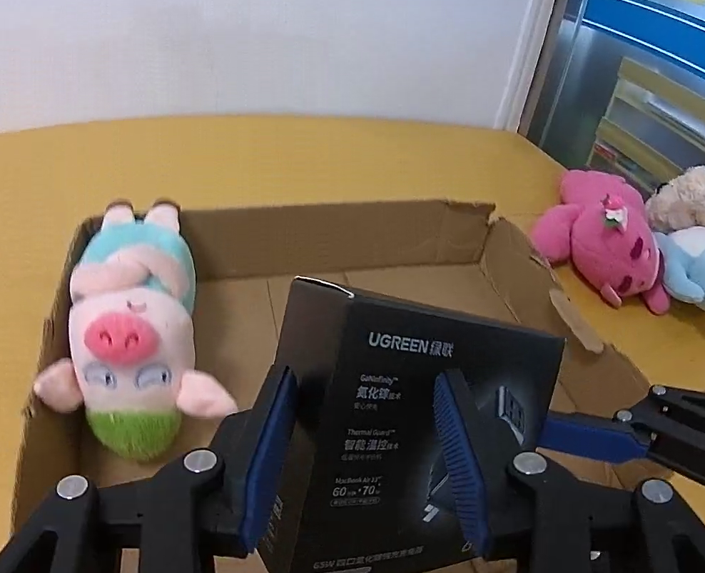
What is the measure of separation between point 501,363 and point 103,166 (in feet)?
2.118

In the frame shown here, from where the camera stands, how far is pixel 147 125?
70.2cm

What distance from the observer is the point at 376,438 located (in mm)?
107

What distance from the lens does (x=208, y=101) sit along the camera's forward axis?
0.757 m

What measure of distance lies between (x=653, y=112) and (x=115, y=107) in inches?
42.55

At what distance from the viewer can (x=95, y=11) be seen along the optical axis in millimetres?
562

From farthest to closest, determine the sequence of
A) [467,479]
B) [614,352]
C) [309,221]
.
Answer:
[309,221] → [614,352] → [467,479]

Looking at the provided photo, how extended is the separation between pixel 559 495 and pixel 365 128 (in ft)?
2.775

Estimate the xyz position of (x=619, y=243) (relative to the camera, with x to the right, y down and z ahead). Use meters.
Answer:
(0.325, -0.049, 0.463)

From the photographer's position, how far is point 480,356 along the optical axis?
0.122 metres

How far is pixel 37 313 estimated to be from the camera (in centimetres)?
34.2

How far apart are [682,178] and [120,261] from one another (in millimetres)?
700

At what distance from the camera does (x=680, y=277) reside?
478 mm

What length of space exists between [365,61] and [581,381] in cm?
71.9

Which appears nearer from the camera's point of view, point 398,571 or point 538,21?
point 398,571

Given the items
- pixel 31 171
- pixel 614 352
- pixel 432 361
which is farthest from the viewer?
pixel 31 171

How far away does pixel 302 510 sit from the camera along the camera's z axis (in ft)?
0.333

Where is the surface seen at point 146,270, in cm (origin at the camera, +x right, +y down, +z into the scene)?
(-14.0, -0.9, 27.5)

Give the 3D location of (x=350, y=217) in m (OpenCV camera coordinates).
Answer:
(-0.002, -0.068, 0.431)

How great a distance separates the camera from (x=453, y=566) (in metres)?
0.243

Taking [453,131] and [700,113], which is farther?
[453,131]

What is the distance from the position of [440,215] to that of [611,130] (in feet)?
2.151

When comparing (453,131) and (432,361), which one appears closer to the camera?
(432,361)
